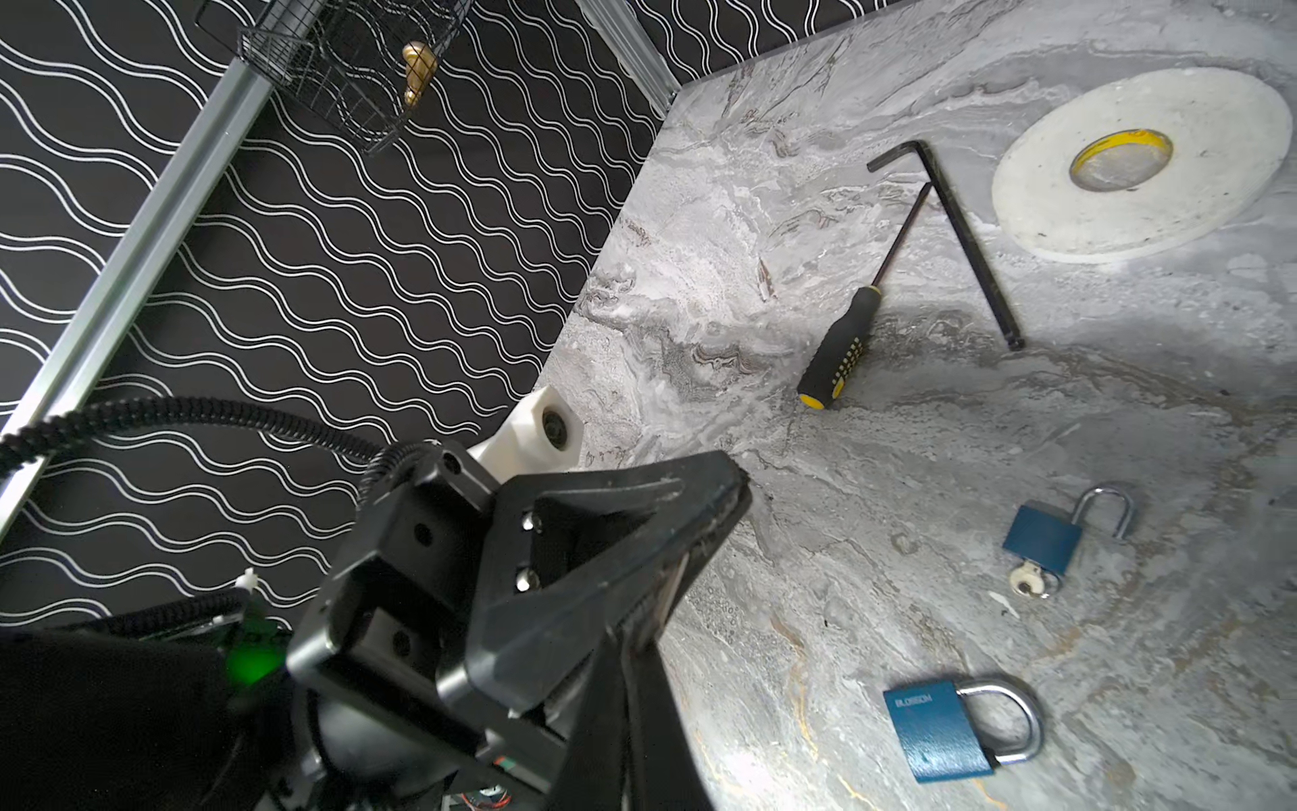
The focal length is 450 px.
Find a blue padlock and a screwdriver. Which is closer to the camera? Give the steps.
Blue padlock: at (943, 750), depth ≈ 22.0 cm
Screwdriver: at (840, 350), depth ≈ 32.2 cm
Compare the depths: 22.0 < 32.2
Closer to the camera: blue padlock
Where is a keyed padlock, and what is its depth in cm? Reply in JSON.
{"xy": [1042, 538], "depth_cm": 22.8}
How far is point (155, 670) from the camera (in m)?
0.116
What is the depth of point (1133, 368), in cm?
23.8
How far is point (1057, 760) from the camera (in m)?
0.205
